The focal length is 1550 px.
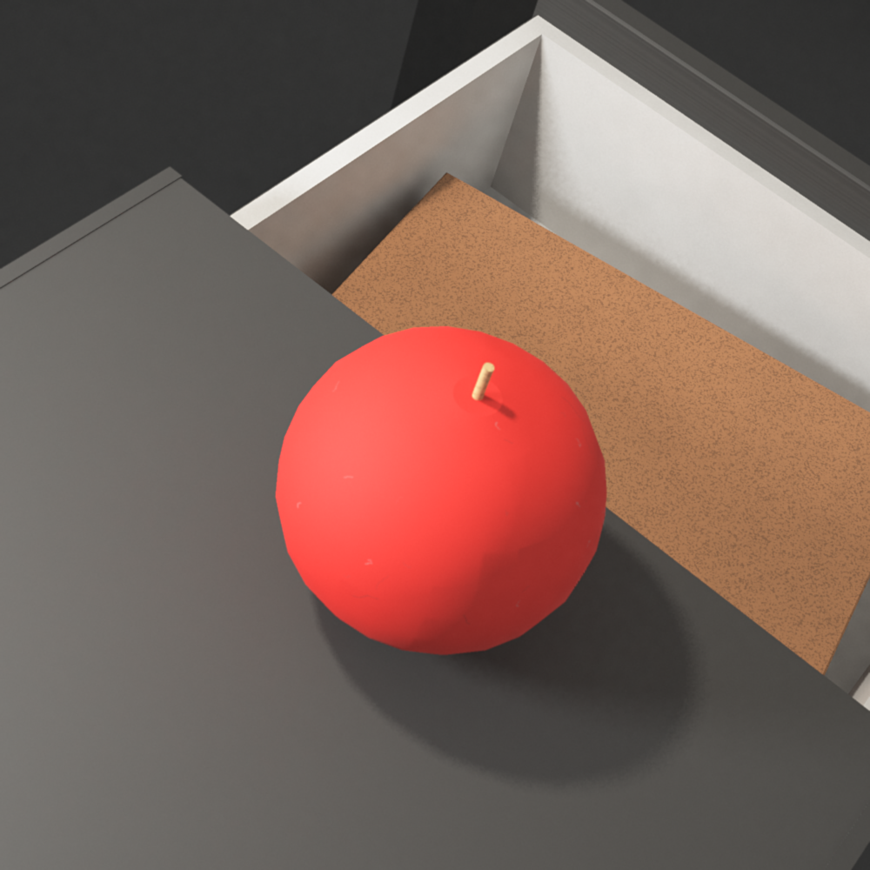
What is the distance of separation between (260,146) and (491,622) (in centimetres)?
188.4

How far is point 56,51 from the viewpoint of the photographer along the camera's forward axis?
219.1 centimetres

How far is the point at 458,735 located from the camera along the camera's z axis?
0.378m

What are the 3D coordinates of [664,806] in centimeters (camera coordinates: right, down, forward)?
(5.6, 9.1, 37.9)

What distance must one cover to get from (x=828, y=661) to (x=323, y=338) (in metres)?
0.192

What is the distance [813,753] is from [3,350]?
0.238 meters

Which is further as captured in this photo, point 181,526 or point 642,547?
point 642,547

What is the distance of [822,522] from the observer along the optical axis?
52.9 centimetres

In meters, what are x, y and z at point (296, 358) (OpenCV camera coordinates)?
(-0.039, -0.022, 0.439)

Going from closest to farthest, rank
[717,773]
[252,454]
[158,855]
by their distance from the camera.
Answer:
1. [158,855]
2. [717,773]
3. [252,454]

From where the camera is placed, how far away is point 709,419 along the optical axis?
0.546 meters

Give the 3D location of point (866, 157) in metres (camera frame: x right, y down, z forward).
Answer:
(0.681, -0.438, 2.453)

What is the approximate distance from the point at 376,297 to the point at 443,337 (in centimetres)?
18.6

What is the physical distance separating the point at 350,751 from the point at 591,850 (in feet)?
0.202

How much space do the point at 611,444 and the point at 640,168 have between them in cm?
13.3

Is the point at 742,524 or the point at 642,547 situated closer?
the point at 642,547

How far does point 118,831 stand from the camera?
1.132 feet

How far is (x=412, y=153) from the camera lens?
0.572 meters

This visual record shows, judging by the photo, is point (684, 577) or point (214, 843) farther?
point (684, 577)

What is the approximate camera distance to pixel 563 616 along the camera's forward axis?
0.406 m

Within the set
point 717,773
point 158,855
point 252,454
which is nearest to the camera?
point 158,855

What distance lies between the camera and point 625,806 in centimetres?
37.6

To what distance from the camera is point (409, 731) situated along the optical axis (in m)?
0.376
